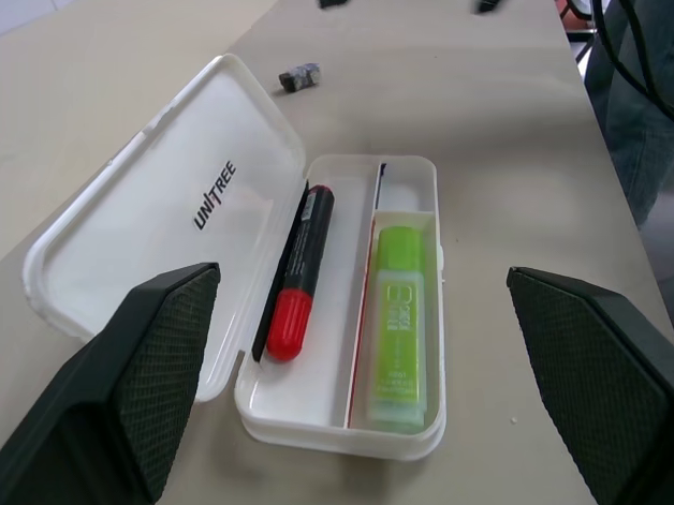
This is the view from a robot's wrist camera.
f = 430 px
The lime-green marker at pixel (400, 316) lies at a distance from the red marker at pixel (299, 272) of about 0.06 m.
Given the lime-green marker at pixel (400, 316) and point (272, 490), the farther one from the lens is the lime-green marker at pixel (400, 316).
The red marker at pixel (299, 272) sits 0.22 m from the camera.
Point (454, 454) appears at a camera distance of 0.16 m.
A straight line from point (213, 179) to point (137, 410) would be 0.17 m long.
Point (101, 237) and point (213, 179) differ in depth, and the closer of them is point (101, 237).
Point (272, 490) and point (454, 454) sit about 0.07 m from each other.
